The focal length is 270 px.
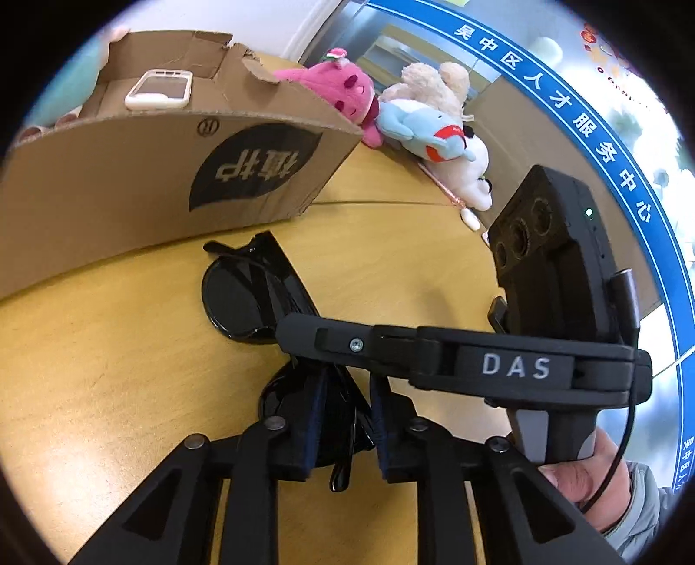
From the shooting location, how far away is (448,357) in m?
0.063

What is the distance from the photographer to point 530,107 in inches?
15.27

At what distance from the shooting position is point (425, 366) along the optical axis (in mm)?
65

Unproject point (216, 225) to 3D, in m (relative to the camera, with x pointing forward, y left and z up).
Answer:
(0.161, 0.090, 0.051)

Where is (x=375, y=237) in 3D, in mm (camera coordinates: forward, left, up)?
(266, -27, 63)

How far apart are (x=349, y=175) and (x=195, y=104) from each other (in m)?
0.223

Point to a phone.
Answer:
[160,89]

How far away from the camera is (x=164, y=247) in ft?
0.450

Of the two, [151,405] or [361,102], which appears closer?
[151,405]

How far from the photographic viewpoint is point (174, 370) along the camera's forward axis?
111mm

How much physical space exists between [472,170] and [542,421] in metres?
0.524

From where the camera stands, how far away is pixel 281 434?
0.238 ft

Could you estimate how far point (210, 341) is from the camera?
0.130 meters

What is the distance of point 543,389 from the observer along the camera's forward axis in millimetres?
50

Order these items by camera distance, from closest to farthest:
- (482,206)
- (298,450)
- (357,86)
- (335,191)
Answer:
(298,450) → (335,191) → (357,86) → (482,206)

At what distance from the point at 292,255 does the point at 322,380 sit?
0.116 metres

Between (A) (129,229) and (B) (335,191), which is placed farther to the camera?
(B) (335,191)

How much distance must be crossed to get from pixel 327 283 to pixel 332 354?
11.1 cm
